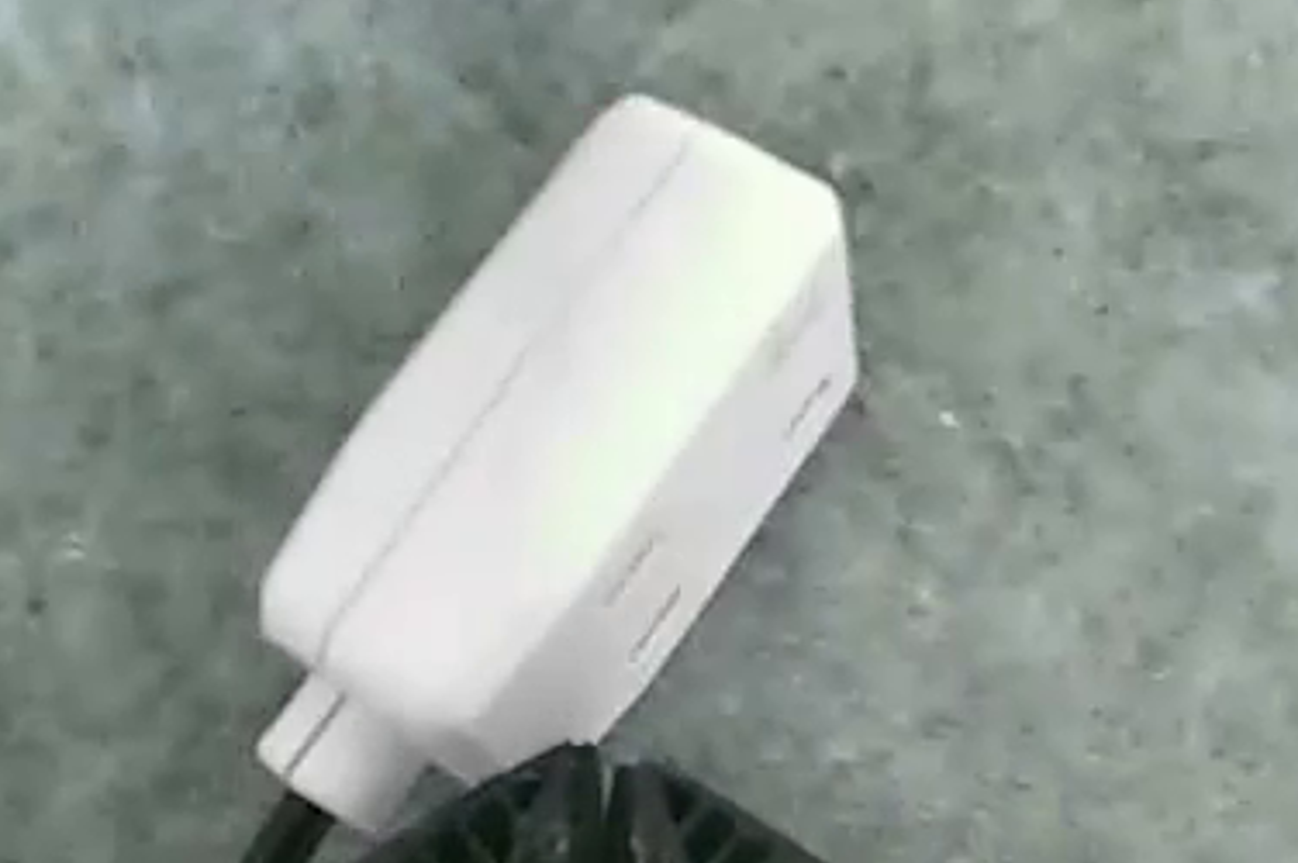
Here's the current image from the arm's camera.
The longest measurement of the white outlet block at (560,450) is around 6.4 centimeters.
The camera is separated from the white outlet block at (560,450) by 12.1 centimeters.
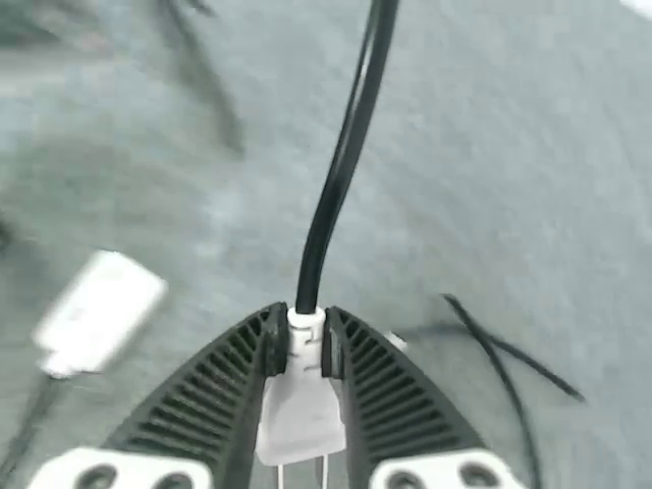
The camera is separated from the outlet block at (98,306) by 22.3 centimeters.
